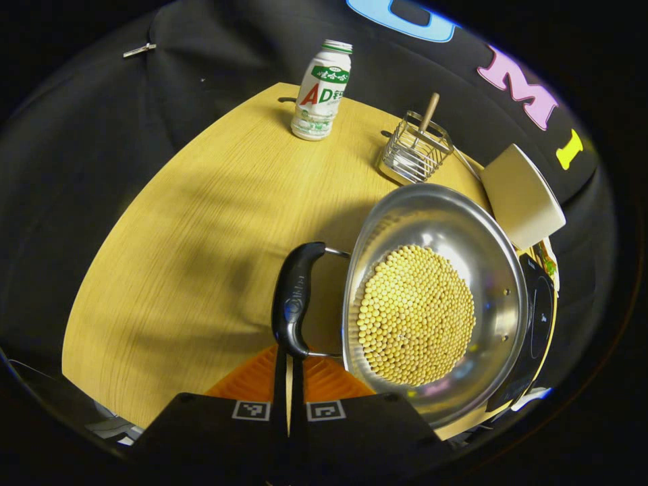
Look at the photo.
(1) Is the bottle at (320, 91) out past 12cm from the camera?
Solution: yes
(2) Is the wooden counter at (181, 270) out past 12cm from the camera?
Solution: yes
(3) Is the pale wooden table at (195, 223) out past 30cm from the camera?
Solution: no
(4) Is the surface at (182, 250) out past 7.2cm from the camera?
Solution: yes
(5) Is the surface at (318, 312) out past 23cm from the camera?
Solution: no
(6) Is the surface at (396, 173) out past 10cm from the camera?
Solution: yes
